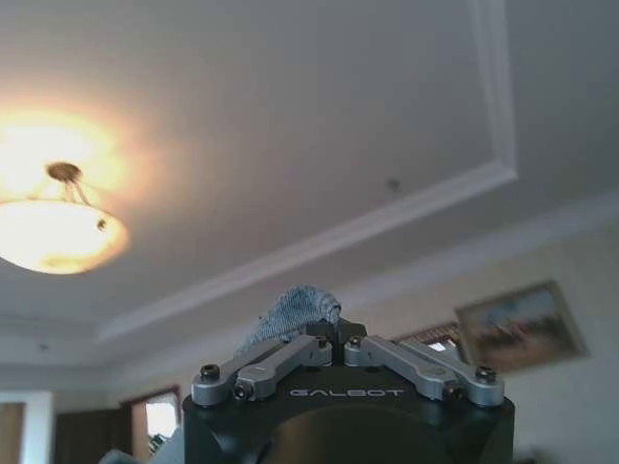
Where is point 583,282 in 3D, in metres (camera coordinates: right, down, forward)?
(1.892, 0.352, 2.791)

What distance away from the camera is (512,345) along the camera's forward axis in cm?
288.9

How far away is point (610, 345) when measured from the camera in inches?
103.52

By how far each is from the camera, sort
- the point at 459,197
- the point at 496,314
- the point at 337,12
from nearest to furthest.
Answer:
the point at 337,12 → the point at 459,197 → the point at 496,314

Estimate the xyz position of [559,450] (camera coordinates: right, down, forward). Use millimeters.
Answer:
(1610, 1412, 2591)

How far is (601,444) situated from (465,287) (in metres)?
1.268

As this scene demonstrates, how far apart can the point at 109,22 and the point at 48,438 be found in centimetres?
394.4

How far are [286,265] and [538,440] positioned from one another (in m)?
2.045

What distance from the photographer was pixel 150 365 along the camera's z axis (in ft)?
14.009

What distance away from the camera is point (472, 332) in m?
3.048

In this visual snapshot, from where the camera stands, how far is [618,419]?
2.507 metres

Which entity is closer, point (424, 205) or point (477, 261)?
point (424, 205)

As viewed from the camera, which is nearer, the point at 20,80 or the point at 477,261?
the point at 20,80

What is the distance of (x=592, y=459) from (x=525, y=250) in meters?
1.386

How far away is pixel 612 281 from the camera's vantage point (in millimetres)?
2712

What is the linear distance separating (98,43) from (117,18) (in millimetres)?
112

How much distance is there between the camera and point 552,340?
2768 mm

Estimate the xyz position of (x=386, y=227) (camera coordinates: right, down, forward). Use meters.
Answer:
(0.495, -0.030, 2.651)

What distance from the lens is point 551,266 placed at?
9.539 ft

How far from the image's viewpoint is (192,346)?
4.077 meters

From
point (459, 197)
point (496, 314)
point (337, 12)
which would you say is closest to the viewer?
point (337, 12)

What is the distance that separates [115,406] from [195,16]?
4.264 metres

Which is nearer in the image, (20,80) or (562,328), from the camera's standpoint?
(20,80)
